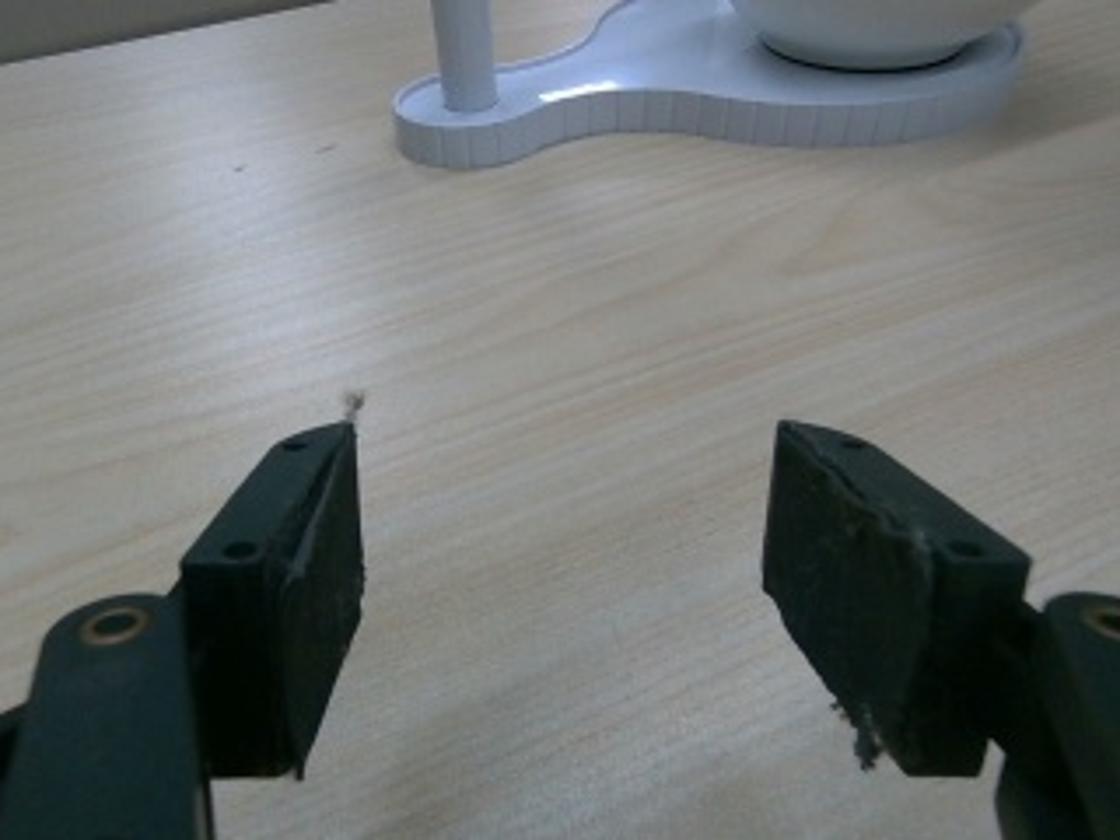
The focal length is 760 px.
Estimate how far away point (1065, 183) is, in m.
0.242
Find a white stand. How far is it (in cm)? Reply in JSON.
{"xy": [670, 68], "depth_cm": 28.8}
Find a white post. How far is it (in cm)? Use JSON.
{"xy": [470, 43], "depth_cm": 26.0}
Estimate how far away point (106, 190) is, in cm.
27.5
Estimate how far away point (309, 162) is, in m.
0.282
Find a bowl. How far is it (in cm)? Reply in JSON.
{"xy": [834, 33], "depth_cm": 25.8}
